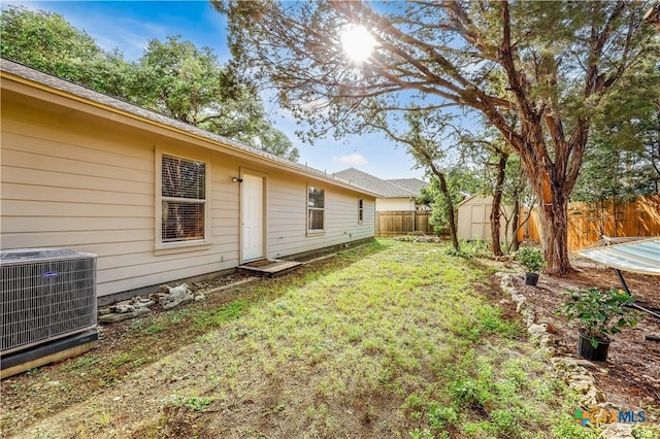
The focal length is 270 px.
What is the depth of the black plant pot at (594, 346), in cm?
243.9
